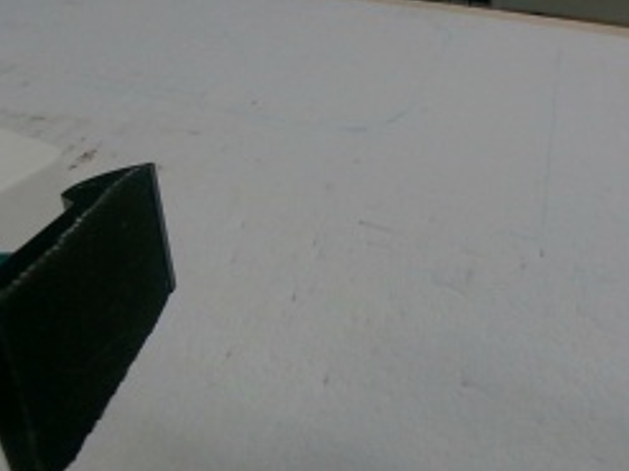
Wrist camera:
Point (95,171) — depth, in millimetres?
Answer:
Close to 236 mm.
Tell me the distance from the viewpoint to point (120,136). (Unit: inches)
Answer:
Around 10.3 in.
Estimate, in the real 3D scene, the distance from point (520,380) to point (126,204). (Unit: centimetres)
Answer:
11.6 cm or so.
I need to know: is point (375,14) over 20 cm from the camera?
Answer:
yes
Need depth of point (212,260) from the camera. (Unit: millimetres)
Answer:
The depth is 193 mm.
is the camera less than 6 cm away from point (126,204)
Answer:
no
